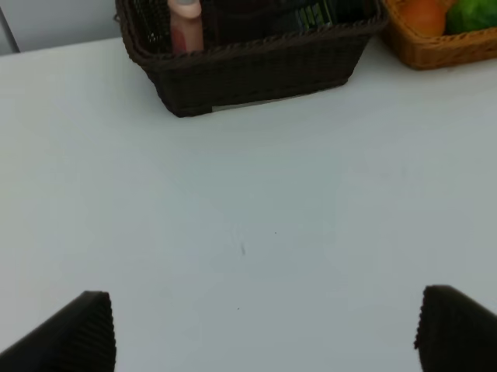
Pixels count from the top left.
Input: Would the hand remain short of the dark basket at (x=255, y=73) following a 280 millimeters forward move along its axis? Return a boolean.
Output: True
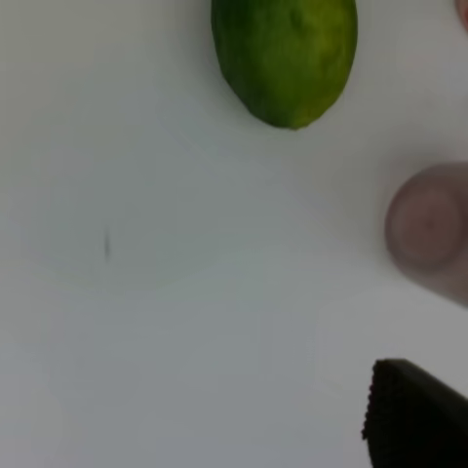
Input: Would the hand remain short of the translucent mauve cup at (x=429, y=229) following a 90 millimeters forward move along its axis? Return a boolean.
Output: True
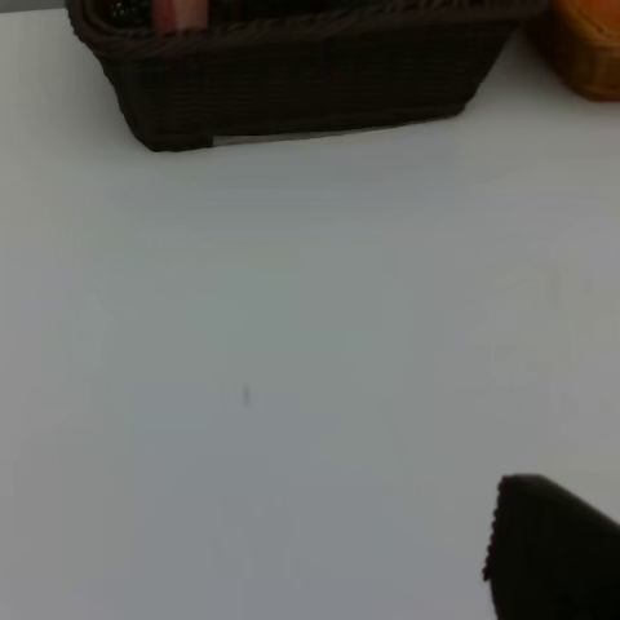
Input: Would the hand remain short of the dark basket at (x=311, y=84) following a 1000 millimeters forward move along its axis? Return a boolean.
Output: False
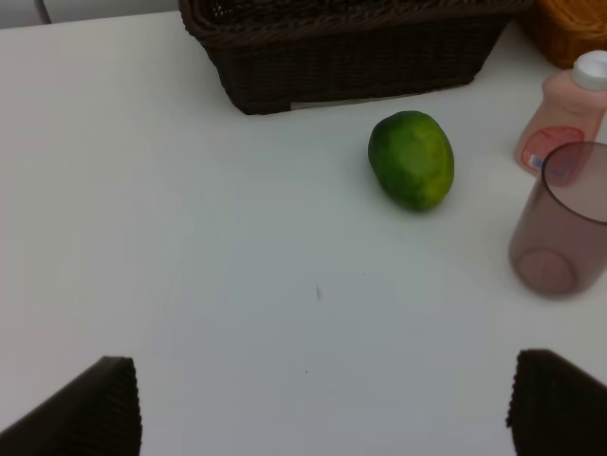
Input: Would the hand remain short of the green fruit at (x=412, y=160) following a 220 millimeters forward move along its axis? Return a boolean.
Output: True
